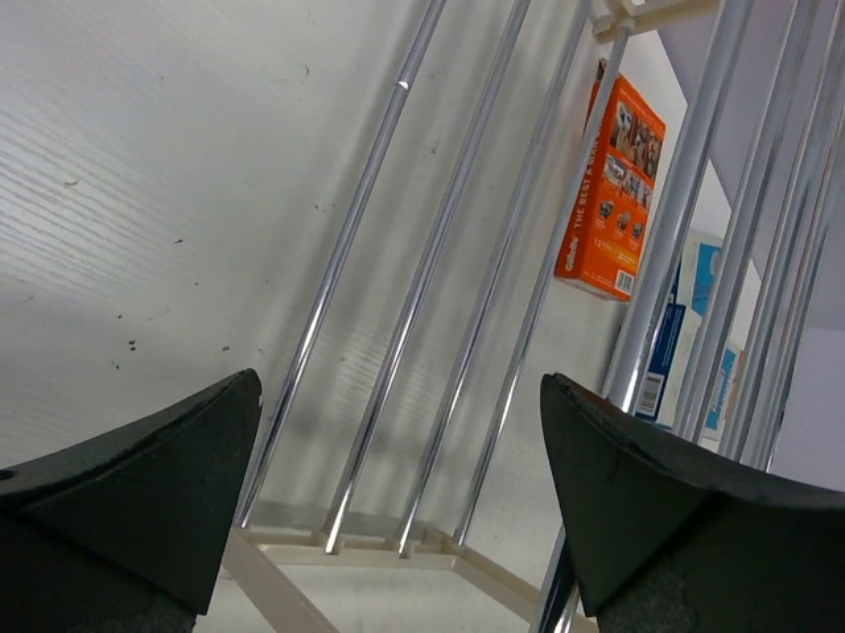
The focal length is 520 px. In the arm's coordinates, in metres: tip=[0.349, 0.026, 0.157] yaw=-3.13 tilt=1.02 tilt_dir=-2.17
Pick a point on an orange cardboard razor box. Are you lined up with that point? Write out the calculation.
Orange cardboard razor box: at (605, 234)
Where the gripper would land if lowered vertically: (215, 330)
Error right in the picture ~ 0.322 m
Error up in the picture ~ 0.059 m
Picture right, in the arm's axes = (cos(yaw), sin(yaw)) = (cos(-3.13), sin(-3.13)) = (-1.000, -0.012)
Picture up, in the arm's axes = (-sin(yaw), cos(yaw)) = (0.012, -1.000)
Move = error right * picture right + error up * picture up = 0.322 * (-1.000, -0.012) + 0.059 * (0.012, -1.000) = (-0.321, -0.063) m
Goal = tip + move = (0.349, 0.026) + (-0.321, -0.063) = (0.028, -0.037) m
Length of the move = sqrt((-0.321)**2 + (-0.063)**2) = 0.327 m
Lined up (within 0.02 m)? 0.327 >= 0.02, so no
